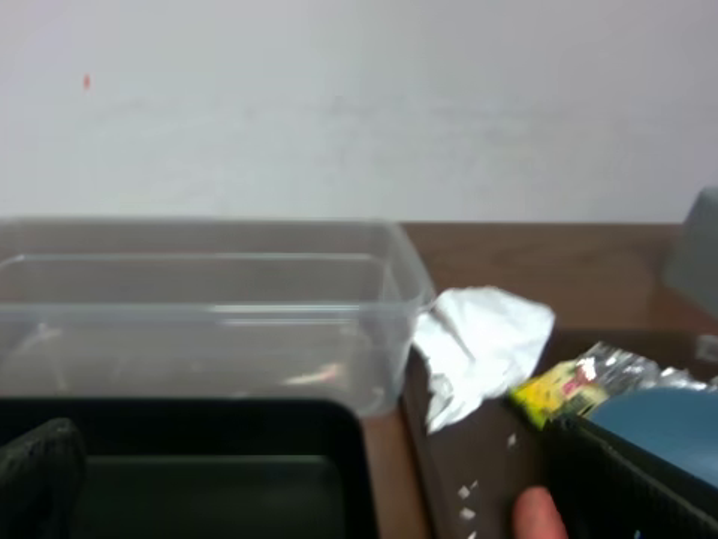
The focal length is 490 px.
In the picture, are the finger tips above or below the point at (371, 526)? The finger tips appear above the point at (371, 526) in the picture.
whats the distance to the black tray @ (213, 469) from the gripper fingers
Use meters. About 0.224 meters from the black tray @ (213, 469).
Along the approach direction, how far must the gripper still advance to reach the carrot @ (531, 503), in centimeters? 10.4 centimeters forward.
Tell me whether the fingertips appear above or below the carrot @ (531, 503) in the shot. The fingertips appear above the carrot @ (531, 503) in the shot.
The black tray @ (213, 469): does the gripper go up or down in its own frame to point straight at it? It's down in the gripper's frame.
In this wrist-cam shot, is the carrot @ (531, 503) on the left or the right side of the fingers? I'm going with right.
